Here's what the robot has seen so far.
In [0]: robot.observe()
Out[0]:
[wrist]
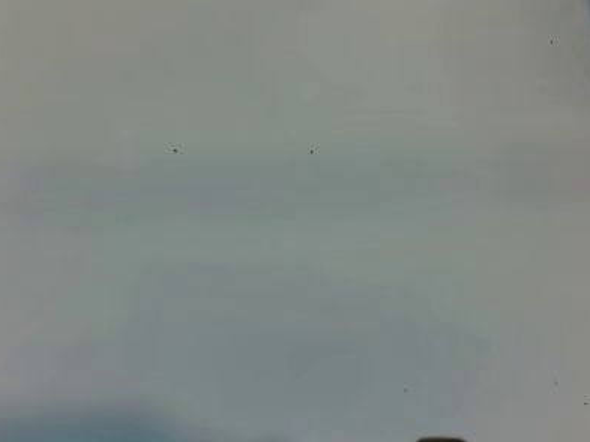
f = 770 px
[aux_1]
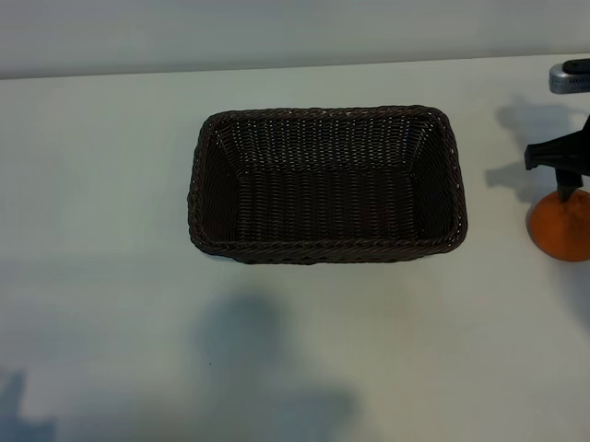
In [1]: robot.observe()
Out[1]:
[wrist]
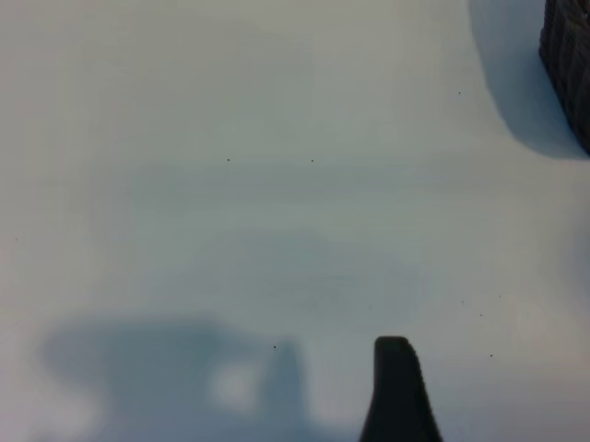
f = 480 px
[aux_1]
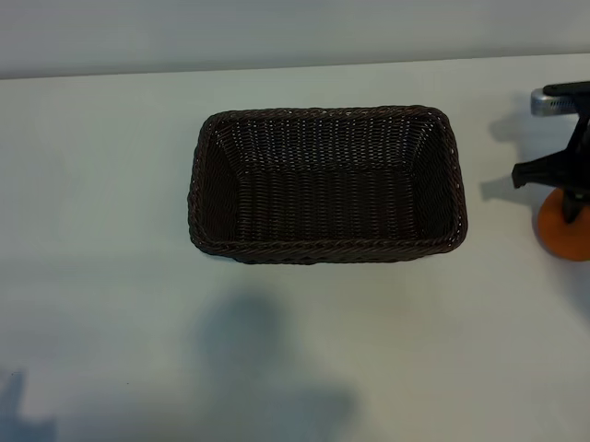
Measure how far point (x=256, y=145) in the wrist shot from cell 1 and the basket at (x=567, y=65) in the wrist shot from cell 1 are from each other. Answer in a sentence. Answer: It comes to 10.7 inches.
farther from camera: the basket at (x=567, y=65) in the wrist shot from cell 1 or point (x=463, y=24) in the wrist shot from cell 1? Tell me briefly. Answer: Point (x=463, y=24) in the wrist shot from cell 1, I'd say.
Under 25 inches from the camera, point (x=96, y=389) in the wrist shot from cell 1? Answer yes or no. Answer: Yes
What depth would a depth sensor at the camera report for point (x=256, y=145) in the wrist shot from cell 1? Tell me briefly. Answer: 15.5 inches, roughly.
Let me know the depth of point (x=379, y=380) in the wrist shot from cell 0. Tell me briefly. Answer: About 12.9 inches.
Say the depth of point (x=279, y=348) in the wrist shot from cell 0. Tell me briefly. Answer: Approximately 13.1 inches.
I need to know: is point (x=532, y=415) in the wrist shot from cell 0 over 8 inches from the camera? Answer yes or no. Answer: Yes
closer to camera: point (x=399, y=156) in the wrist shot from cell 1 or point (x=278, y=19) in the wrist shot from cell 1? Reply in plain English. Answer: Point (x=399, y=156) in the wrist shot from cell 1, by the look of it.
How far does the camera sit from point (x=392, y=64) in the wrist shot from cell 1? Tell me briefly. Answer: About 17.4 inches from the camera.
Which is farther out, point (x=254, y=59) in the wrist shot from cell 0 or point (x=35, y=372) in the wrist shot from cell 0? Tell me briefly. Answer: Point (x=254, y=59) in the wrist shot from cell 0, by depth.
